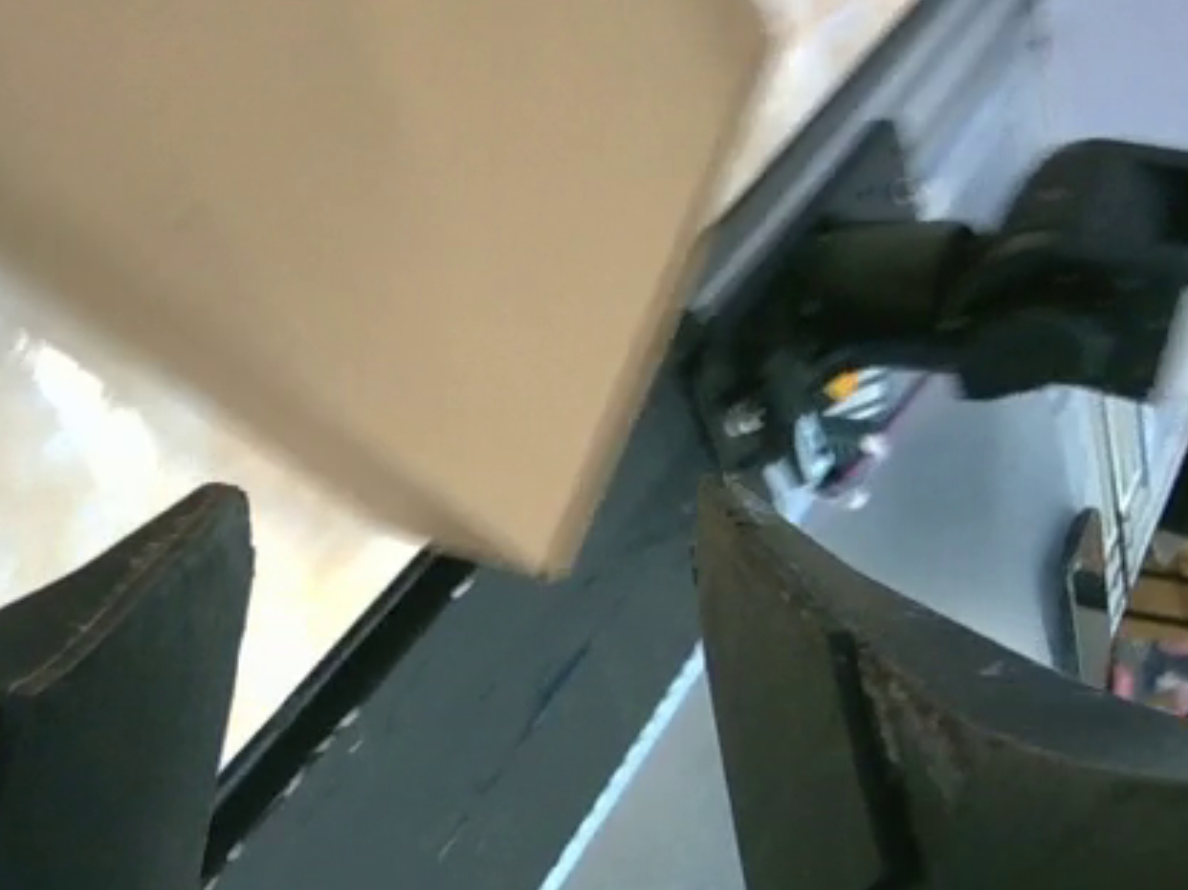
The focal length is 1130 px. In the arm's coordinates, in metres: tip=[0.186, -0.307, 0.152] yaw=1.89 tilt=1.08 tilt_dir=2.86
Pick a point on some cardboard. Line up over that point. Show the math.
Cardboard: at (319, 33)
Where the gripper would land: (21, 433)
Gap right in the image ≈ 0.040 m
Gap up in the image ≈ 0.083 m
Image right, in the arm's axes = (cos(yaw), sin(yaw)) = (cos(1.89), sin(1.89)) = (-0.314, 0.949)
Image up, in the arm's axes = (-sin(yaw), cos(yaw)) = (-0.949, -0.314)
Move = gap right * image right + gap up * image up = 0.040 * (-0.314, 0.949) + 0.083 * (-0.949, -0.314) = (-0.091, 0.012) m
Target = tip + move = (0.186, -0.307) + (-0.091, 0.012) = (0.095, -0.295) m
Length of the move = sqrt((-0.091)^2 + 0.012^2) = 0.092 m
Already lined up (within 0.02 m)? 0.092 >= 0.02, so no
